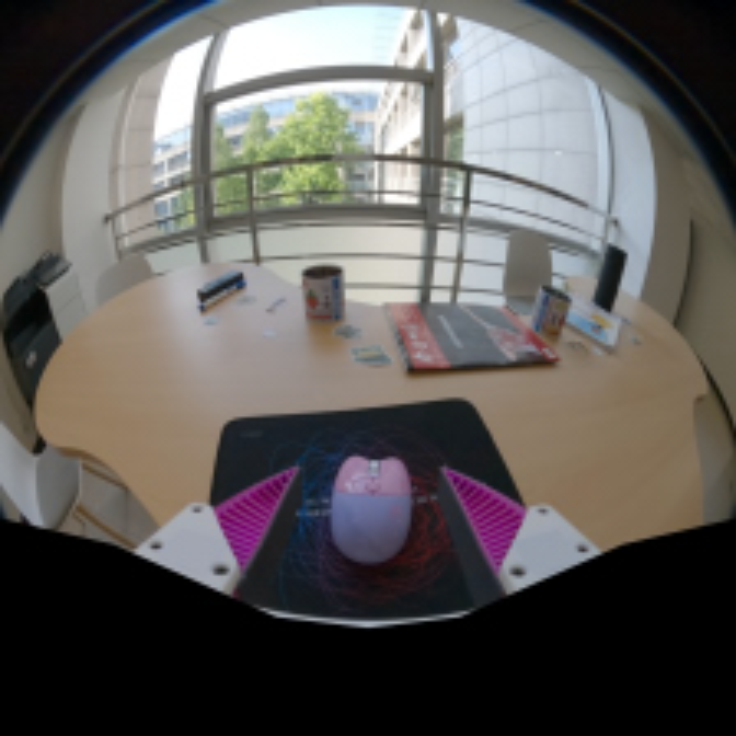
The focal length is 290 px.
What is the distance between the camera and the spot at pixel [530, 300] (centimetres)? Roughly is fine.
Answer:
Measured from the camera, the spot at pixel [530, 300] is 136 cm away.
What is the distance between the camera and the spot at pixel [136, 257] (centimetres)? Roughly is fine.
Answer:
Measured from the camera, the spot at pixel [136, 257] is 97 cm away.
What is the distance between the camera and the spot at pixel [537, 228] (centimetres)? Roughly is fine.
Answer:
Measured from the camera, the spot at pixel [537, 228] is 163 cm away.
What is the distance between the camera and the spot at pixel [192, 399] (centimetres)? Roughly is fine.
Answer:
Measured from the camera, the spot at pixel [192, 399] is 33 cm away.
